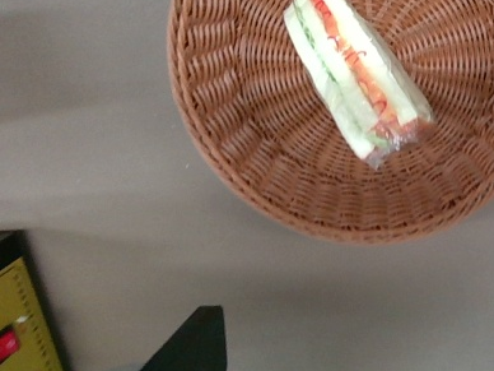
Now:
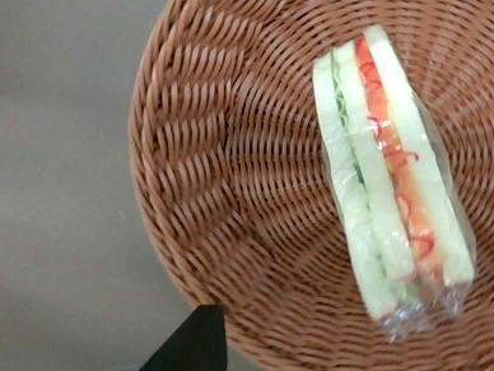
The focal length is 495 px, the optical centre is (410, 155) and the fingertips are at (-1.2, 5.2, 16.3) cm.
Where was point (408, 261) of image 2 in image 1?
[373, 118]
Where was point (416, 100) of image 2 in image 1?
[357, 16]
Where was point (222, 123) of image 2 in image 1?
[234, 77]
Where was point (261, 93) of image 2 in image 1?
[255, 48]
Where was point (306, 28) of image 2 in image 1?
out of view
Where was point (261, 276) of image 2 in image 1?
[296, 179]
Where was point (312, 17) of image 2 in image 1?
out of view
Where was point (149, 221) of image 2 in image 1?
[207, 156]
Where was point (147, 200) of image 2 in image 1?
[201, 142]
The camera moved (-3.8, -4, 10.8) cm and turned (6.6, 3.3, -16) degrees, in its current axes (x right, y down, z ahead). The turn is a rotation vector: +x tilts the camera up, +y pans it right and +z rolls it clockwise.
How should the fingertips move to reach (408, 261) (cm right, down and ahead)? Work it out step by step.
Match in image 1: (373, 118)
Lens distortion: small
Without the rotation = (373, 118) rotated by (-6.6, -3.3, 16) degrees = (348, 162)
Disparity in y = 162 - 261 = -99 px
Pixels from centre = 162 - 155 = 7 px
Depth = (focal length * move down - pixels from centre * move ahead) / disparity = (495 * (-4) - 7 * 10.8) / (-99) = (-1980 - 75.6) / (-99) = -2055.6 / (-99) = 20.8 cm
Right of the camera = (x - centre x) * depth / focal length = (408 - 410) * 20.8 / 495 = -0.1 cm
Down from the camera = (y - centre y) * depth / focal length = (261 - 155) * 20.8 / 495 = 4.5 cm
From the fingertips = (right, down, depth) - fingertips = (-0.1, 4.5, 20.8) - (-1.2, 5.2, 16.3) = (1.1, -0.7, 4.5) cm
Between the fingers? no
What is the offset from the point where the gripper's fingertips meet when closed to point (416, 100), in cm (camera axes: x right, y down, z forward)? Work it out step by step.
Match in image 1: (357, 16)
Lens distortion: small
Without the rotation = (357, 16) rotated by (-6.6, -3.3, 16) degrees = (362, 62)
Disparity in x = 362 - 416 = -54 px
Pixels from centre = 362 - 410 = -48 px
Depth = (focal length * move right - pixels from centre * move ahead) / disparity = (495 * (-3.8) - (-48) * 10.8) / (-54) = (-1881 - (-518.4)) / (-54) = -1362.6 / (-54) = 25.2 cm
Right of the camera = (x - centre x) * depth / focal length = (416 - 410) * 25.2 / 495 = 0.3 cm
Down from the camera = (y - centre y) * depth / focal length = (100 - 155) * 25.2 / 495 = -2.8 cm
From the fingertips = (right, down, depth) - fingertips = (0.3, -2.8, 25.2) - (-1.2, 5.2, 16.3) = (1.5, -8.0, 8.9) cm
Between the fingers? no
